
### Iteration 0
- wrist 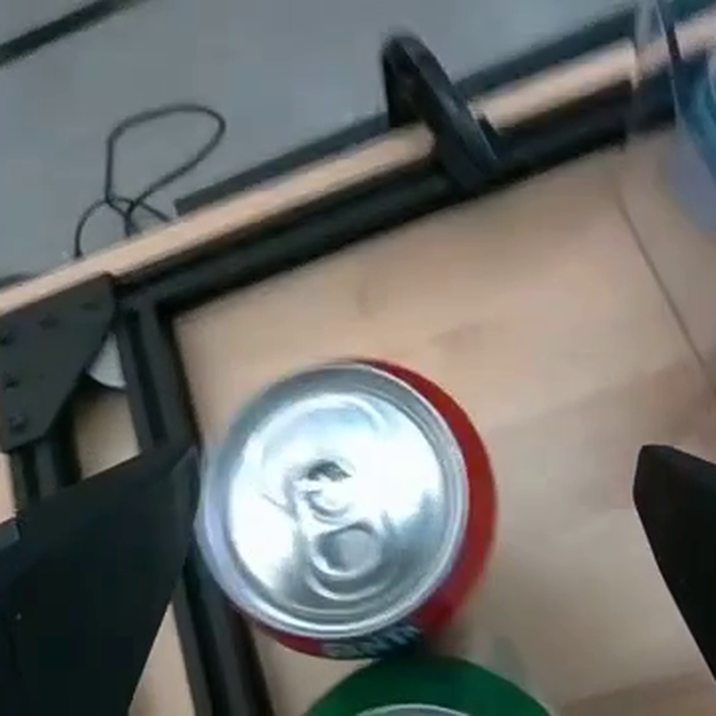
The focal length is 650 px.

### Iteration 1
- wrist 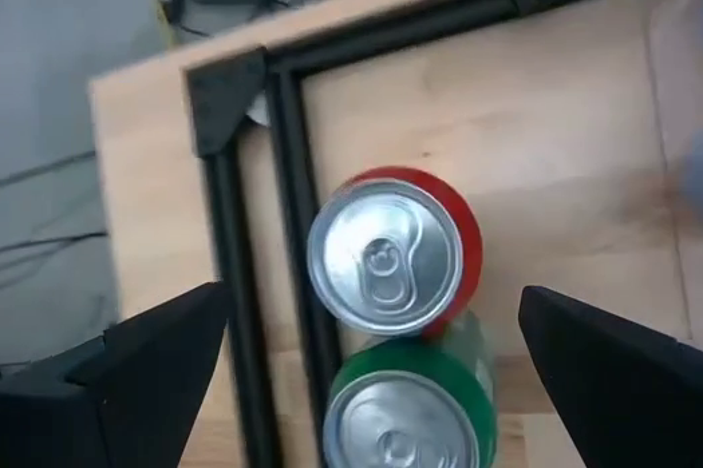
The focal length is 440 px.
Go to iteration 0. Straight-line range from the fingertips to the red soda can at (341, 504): 1.0 inches.
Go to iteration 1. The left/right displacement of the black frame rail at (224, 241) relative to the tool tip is 3.4 inches left.
